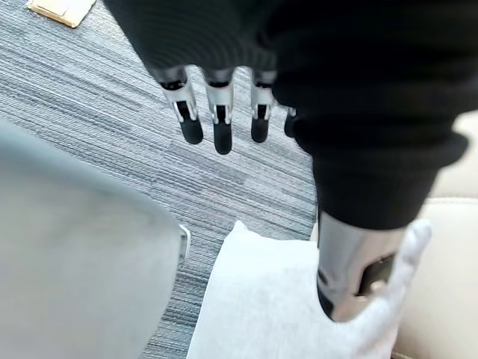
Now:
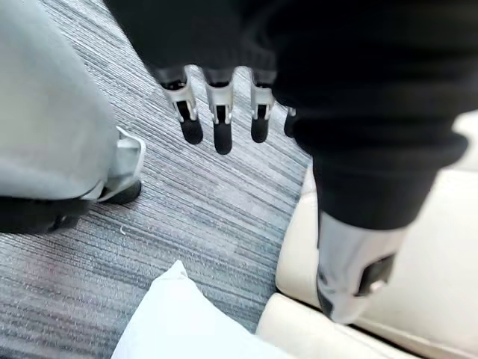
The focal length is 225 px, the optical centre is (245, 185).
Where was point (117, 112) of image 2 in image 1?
[143, 168]
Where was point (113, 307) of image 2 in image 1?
[159, 343]
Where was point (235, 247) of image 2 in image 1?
hidden
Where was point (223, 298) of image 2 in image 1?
hidden
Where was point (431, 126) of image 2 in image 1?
on the gripper
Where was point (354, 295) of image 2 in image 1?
on the gripper
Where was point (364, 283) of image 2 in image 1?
on the gripper
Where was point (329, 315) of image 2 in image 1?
on the gripper
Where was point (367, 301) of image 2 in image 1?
on the gripper
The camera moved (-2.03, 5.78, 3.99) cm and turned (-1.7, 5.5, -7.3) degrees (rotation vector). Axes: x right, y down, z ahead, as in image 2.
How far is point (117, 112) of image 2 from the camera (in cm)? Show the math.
Match in image 1: (143, 168)
Lens distortion: small
With the camera's turn undone = (143, 168) rotated by (1.7, -5.5, 7.3) degrees = (119, 145)
Shift in y = 145 − 112 = 33 px
Pixels from centre = 145 − 185 = -40 px
Depth = (focal length × move down − pixels from centre × move ahead) / shift = (225 × 5.78 − (-40) × 3.99) / 33 = (1300.5 − (-159.6)) / 33 = 1460.1 / 33 = 44.2 cm
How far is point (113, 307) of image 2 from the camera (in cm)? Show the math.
Match in image 1: (159, 343)
Lens distortion: small
With the camera's turn undone = (159, 343) rotated by (1.7, -5.5, 7.3) degrees = (115, 326)
Shift in y = 326 − 307 = 19 px
Pixels from centre = 326 − 185 = 141 px
Depth = (focal length × move down − pixels from centre × move ahead) / shift = (225 × 5.78 − 141 × 3.99) / 19 = (1300.5 − 562.59) / 19 = 737.91 / 19 = 38.8 cm
